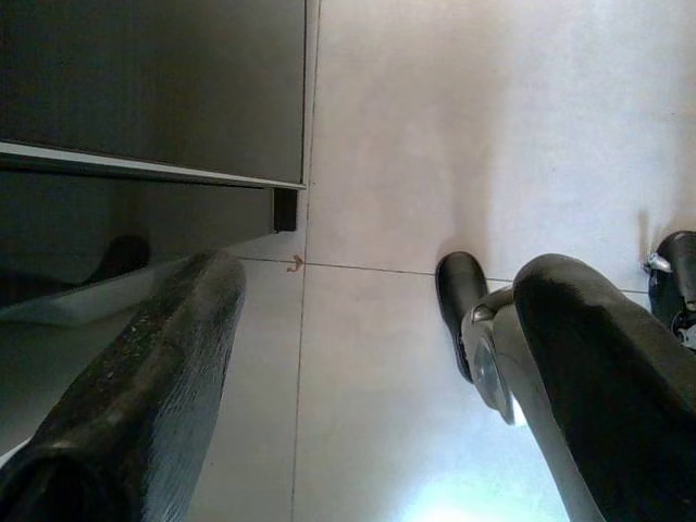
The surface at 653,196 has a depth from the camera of fifty-eight centimetres.
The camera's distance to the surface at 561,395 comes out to eight centimetres.
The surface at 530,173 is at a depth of fifty-nine centimetres.
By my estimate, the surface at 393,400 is sixty-six centimetres from the camera.
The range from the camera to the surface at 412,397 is sixty-six centimetres.
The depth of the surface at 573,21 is fifty-six centimetres.
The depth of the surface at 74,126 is seventeen centimetres.
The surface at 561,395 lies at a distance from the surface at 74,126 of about nineteen centimetres.
